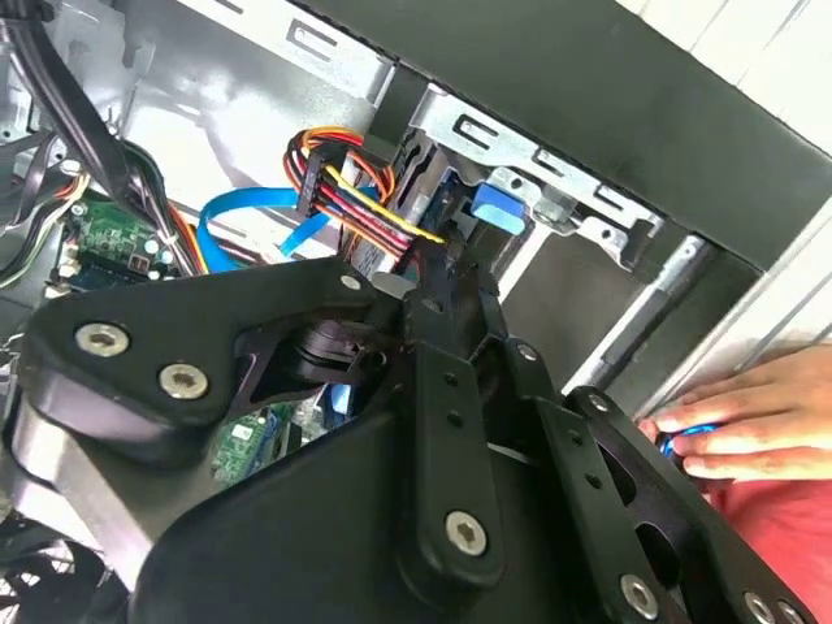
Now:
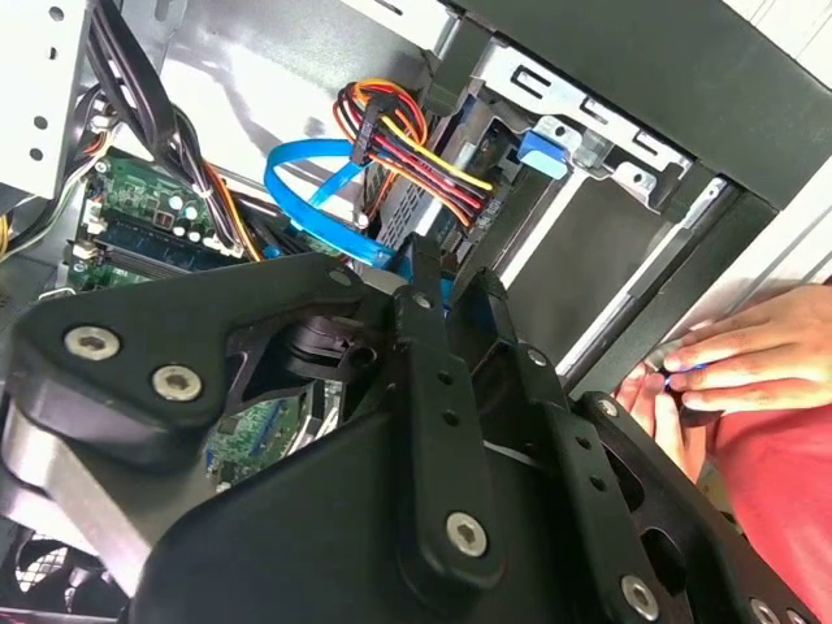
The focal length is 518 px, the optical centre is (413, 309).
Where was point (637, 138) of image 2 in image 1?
[599, 192]
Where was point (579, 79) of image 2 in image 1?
[527, 130]
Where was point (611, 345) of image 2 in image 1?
hidden
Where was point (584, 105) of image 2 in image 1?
[536, 157]
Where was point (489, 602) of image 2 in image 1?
on the gripper
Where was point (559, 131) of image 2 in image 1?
[515, 184]
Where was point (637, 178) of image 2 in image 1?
[606, 234]
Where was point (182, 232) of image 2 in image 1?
[157, 276]
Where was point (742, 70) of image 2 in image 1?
[710, 122]
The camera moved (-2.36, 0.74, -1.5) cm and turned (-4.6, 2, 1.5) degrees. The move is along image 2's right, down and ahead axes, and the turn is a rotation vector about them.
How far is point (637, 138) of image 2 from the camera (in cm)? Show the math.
Same point in image 1: (599, 192)
Lens distortion: small
Corrected for the turn = (599, 192) rotated by (4.6, -2, -1.5) degrees = (579, 144)
Disparity in x = 579 - 637 = -58 px
Pixels from centre = 579 - 413 = 166 px
Depth = (focal length * move right - pixels from centre * move ahead) / disparity = (518 * (-2.36) - 166 * (-1.5)) / (-58) = (-1222.48 - (-249)) / (-58) = -973.48 / (-58) = 16.8 cm
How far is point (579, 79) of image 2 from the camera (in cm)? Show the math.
Same point in image 1: (527, 130)
Lens distortion: small
Corrected for the turn = (527, 130) rotated by (4.6, -2, -1.5) degrees = (506, 81)
Disparity in x = 506 - 579 = -73 px
Pixels from centre = 506 - 413 = 93 px
Depth = (focal length * move right - pixels from centre * move ahead) / disparity = (518 * (-2.36) - 93 * (-1.5)) / (-73) = (-1222.48 - (-139.5)) / (-73) = -1082.98 / (-73) = 14.8 cm
